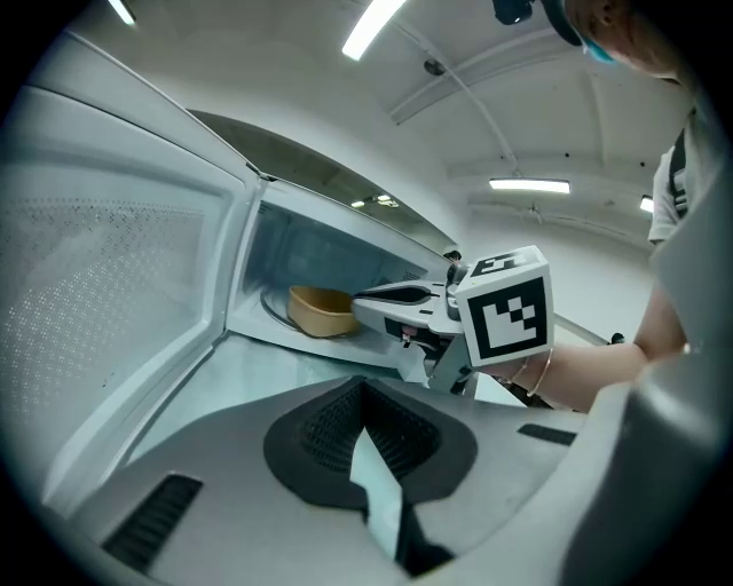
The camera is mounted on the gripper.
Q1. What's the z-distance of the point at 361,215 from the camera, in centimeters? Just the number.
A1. 22.5

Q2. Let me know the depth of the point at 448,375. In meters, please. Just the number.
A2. 0.134

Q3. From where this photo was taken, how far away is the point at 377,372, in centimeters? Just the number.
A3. 33.4

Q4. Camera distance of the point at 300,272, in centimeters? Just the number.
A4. 48.8

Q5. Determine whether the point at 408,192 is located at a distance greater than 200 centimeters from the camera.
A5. yes

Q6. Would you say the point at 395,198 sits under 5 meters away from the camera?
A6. yes

